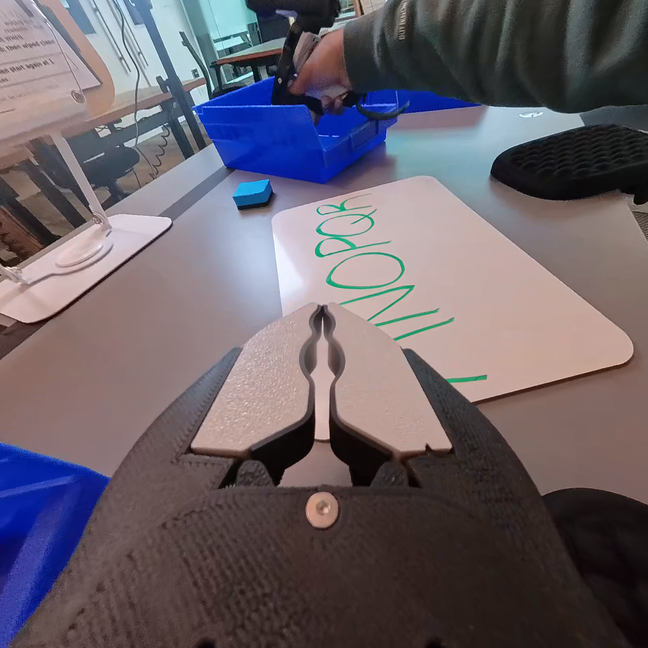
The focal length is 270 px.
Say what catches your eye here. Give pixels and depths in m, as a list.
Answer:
- bin (280, 140): 0.411 m
- whiteboard (491, 280): 0.235 m
- sleeve (491, 45): 0.266 m
- blue eraser (253, 193): 0.396 m

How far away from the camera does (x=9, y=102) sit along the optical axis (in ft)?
0.90

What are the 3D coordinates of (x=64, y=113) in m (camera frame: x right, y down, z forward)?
(-0.287, -0.233, 0.301)

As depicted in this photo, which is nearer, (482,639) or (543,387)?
(482,639)

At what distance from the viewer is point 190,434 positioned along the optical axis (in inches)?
2.63

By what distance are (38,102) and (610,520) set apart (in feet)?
1.84

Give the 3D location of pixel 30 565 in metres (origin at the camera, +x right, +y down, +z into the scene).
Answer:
(-0.119, 0.098, 0.110)

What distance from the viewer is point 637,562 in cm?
10.6

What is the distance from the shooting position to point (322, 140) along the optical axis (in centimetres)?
55.7

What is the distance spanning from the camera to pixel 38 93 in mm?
291

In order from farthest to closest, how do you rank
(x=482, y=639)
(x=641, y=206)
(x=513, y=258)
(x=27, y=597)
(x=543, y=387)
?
(x=641, y=206) → (x=513, y=258) → (x=543, y=387) → (x=27, y=597) → (x=482, y=639)

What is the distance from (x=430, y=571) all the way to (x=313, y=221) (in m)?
0.36

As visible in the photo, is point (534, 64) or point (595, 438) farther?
point (534, 64)

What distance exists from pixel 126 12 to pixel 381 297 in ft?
20.44

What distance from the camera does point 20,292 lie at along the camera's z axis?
35.3 cm

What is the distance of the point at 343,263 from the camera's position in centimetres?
28.6

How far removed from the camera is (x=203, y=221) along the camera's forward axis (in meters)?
0.41

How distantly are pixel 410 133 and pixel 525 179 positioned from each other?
28.0cm
